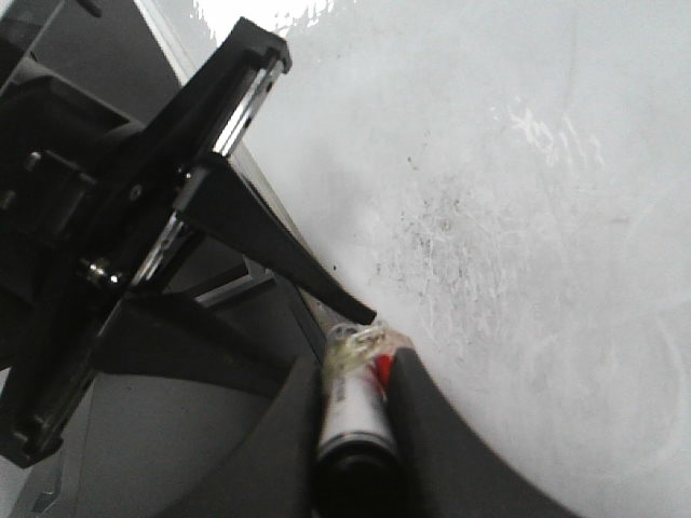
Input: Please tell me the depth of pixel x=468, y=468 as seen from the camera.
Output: approx. 7.0 cm
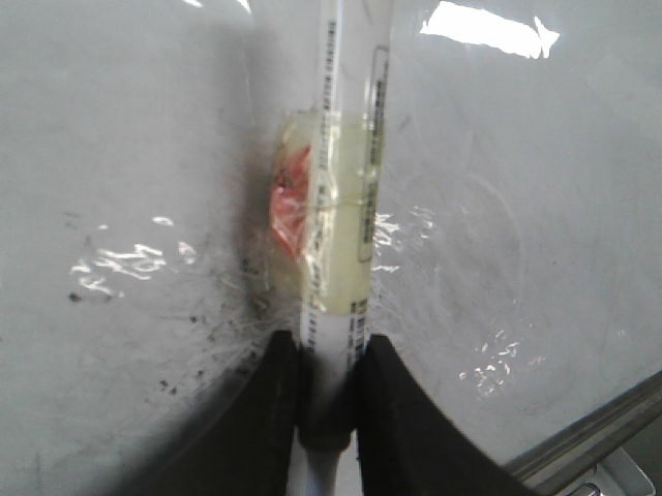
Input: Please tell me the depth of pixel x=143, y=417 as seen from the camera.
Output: approx. 10.9 cm
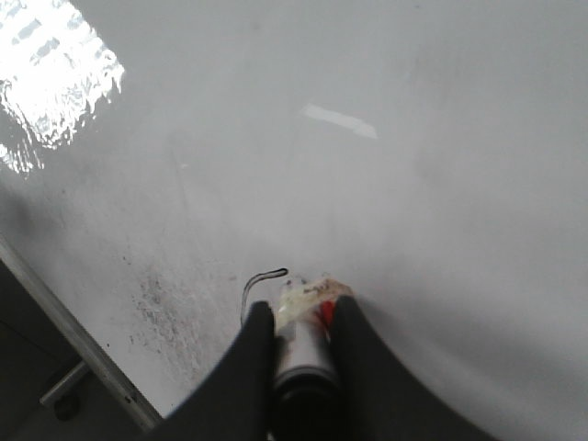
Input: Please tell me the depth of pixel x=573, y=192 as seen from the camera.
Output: approx. 14.1 cm
